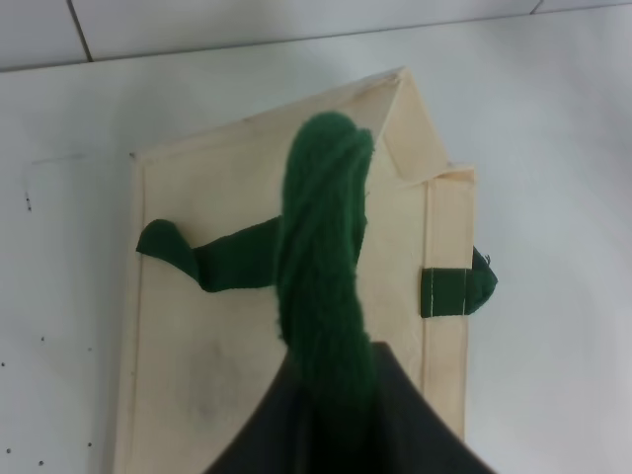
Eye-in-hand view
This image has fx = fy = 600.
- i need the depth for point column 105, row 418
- 16.6 inches.
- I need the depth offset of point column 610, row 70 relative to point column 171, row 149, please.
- 4.2 inches.
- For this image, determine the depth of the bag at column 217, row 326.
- 15.8 inches.
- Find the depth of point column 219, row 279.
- 15.3 inches.
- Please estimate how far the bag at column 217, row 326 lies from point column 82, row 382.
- 4.3 inches.
